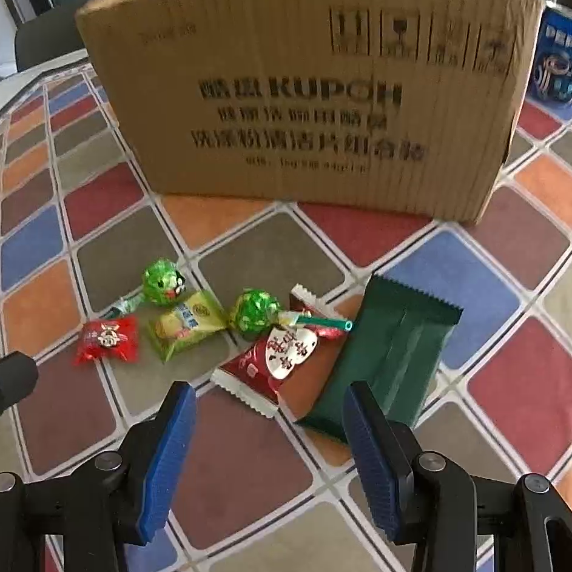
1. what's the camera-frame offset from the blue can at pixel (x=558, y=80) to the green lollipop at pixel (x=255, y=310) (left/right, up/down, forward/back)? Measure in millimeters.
Left: 304 millimetres; down: 224 millimetres; back: 74 millimetres
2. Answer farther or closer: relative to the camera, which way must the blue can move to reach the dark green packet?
Closer
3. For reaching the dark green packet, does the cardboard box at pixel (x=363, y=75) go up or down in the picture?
Down
